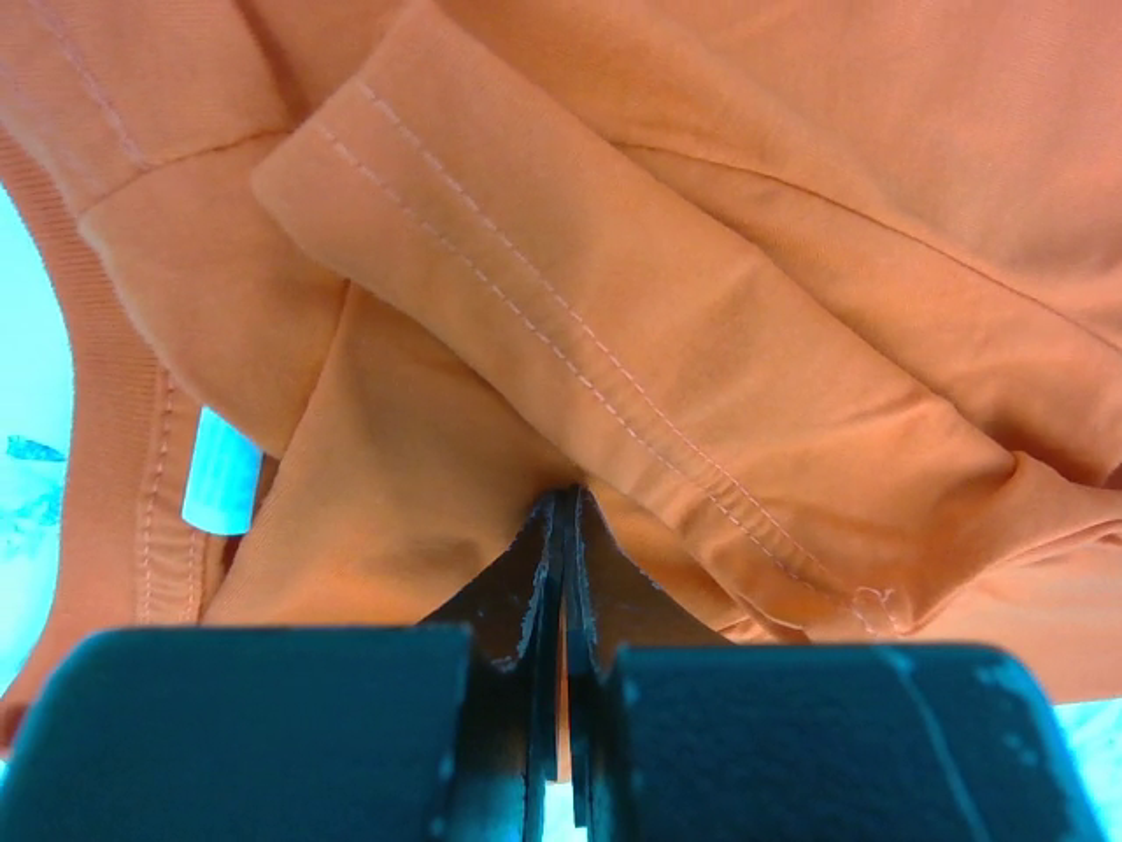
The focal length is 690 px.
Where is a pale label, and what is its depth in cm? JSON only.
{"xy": [223, 470], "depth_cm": 12.5}
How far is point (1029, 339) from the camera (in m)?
0.148
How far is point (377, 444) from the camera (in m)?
0.130
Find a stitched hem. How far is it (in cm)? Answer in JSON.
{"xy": [579, 378], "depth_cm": 12.0}
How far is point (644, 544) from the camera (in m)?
0.154
